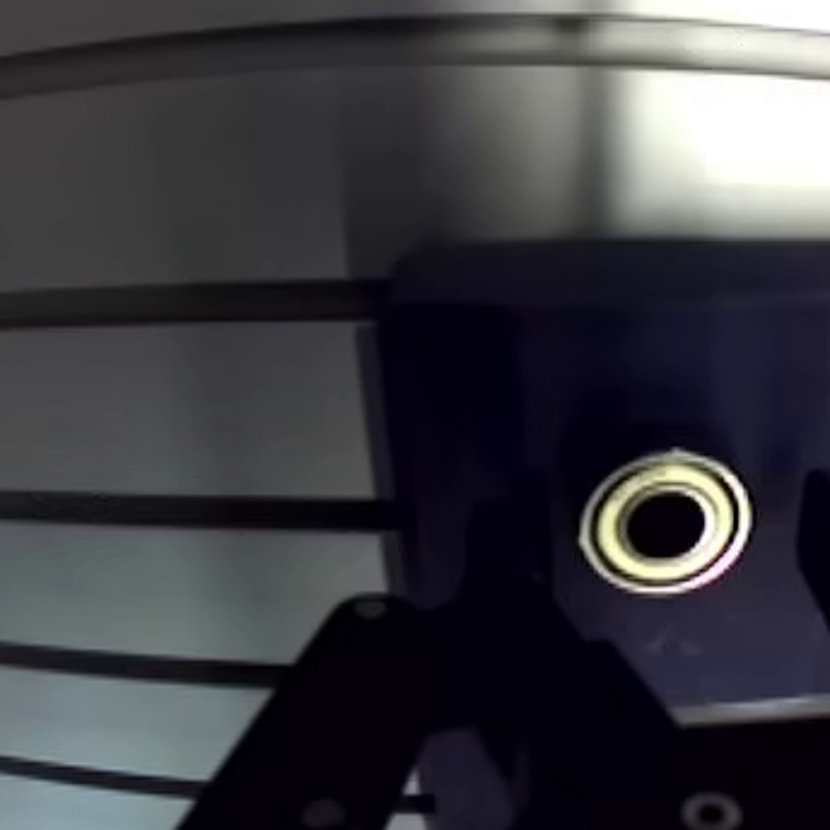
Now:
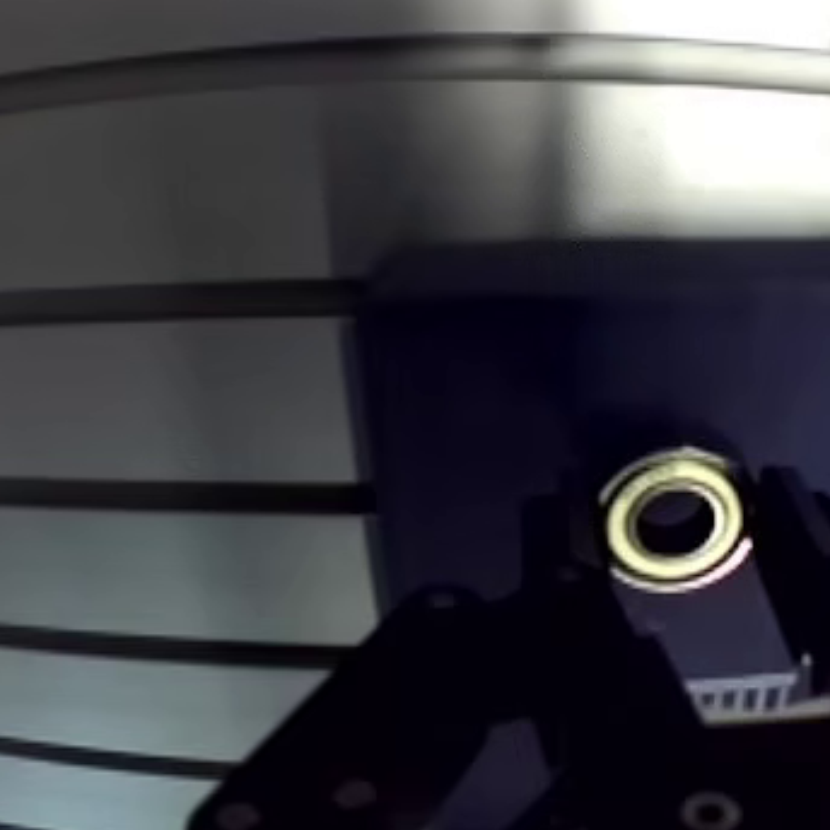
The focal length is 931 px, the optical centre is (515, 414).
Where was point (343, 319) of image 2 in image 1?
[362, 324]
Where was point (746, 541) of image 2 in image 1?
moved
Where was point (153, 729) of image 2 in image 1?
[159, 750]
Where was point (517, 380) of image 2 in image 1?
[550, 390]
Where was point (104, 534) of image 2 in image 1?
[106, 550]
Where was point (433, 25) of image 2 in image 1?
[464, 4]
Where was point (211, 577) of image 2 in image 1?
[219, 596]
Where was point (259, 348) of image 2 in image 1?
[270, 355]
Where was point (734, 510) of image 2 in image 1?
moved
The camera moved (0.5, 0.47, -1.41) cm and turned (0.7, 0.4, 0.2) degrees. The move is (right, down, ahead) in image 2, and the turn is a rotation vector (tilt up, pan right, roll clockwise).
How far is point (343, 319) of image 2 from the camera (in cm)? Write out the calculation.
Match in image 1: (362, 324)
Lens distortion: small
Without the rotation = (362, 324) rotated by (-0.7, -0.4, -0.2) degrees = (355, 336)
Disparity in y = 336 - 319 = 17 px
Pixels from centre = 336 - 414 = -78 px
Depth = (focal length * move down - pixels from centre * move ahead) / disparity = (931 * 0.47 - (-78) * (-1.41)) / 17 = (437.57 - 109.98) / 17 = 327.59 / 17 = 19.3 cm
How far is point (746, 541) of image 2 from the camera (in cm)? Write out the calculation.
Match in image 1: it moved, so can't triangulate
Estimated depth: about 18.0 cm
